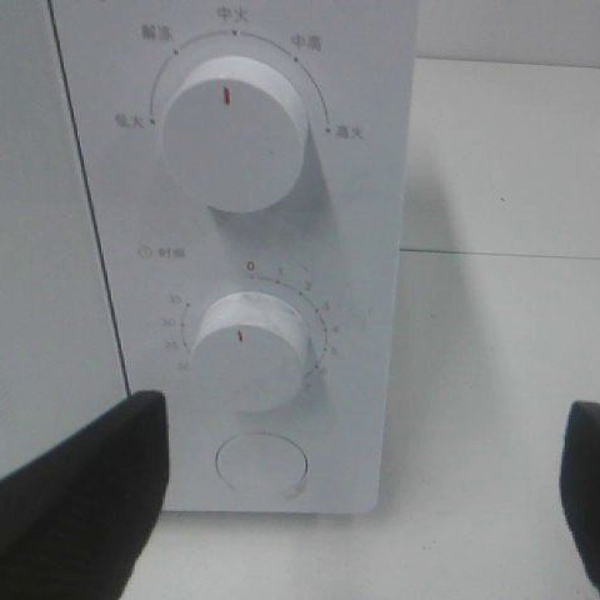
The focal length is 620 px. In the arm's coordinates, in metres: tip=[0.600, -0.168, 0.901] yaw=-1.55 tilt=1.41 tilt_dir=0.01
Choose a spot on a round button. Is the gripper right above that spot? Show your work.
Round button: pixel (261, 466)
Going straight down, the gripper lands: below the image
Gap right in the image ≈ -0.033 m
Gap up in the image ≈ 0.083 m
Image right, in the arm's axes = (cos(yaw), sin(yaw)) = (cos(-1.55), sin(-1.55)) = (0.021, -1.000)
Image up, in the arm's axes = (-sin(yaw), cos(yaw)) = (1.000, 0.021)
Move = gap right · image right + gap up · image up = -0.033 · (0.021, -1.000) + 0.083 · (1.000, 0.021) = (0.082, 0.035) m
New position = tip + move = (0.600, -0.168) + (0.082, 0.035) = (0.682, -0.133) m
Distance to move = √(0.082² + 0.035²) = 0.089 m
Lined up (within 0.02 m)? 0.089 ≥ 0.02, so no
